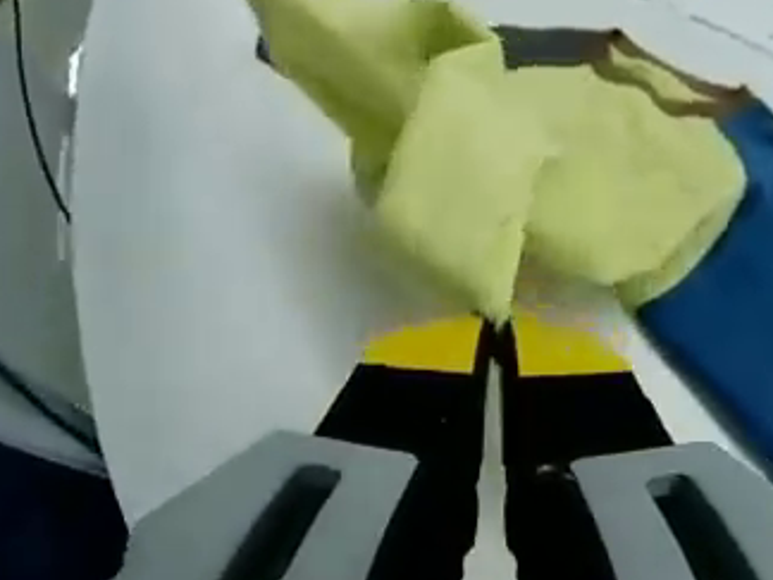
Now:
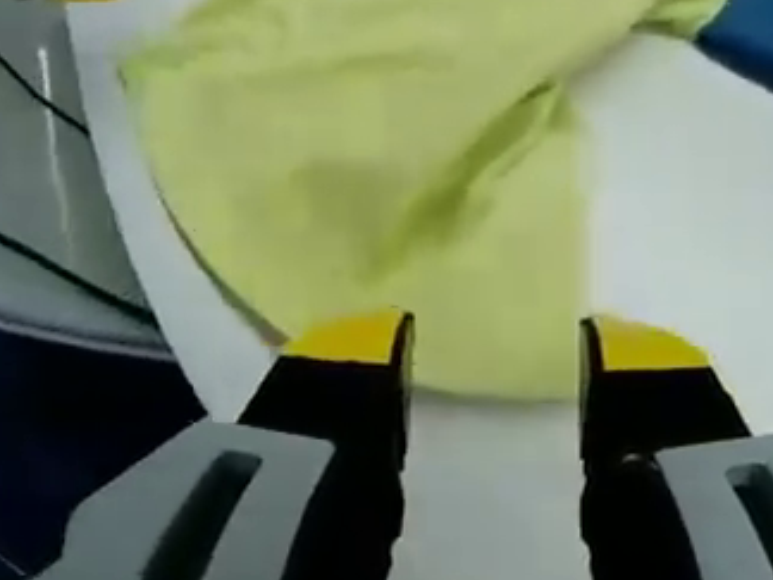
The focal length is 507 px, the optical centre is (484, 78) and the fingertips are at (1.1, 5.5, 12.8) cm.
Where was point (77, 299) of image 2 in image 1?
[29, 413]
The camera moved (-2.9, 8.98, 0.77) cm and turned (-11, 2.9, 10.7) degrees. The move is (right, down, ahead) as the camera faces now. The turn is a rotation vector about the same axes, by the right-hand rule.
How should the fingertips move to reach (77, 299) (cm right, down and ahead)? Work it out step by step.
In image 1: (29, 413)
Lens distortion: too large to triangulate
Depth: about 15.0 cm
Right of the camera: about -17.6 cm
Down from the camera: about 9.6 cm
Offset = (right, down, depth) - fingertips = (-17.6, 9.6, 15.0) - (1.1, 5.5, 12.8) = (-18.7, 4.1, 2.2) cm
Between the fingers? no
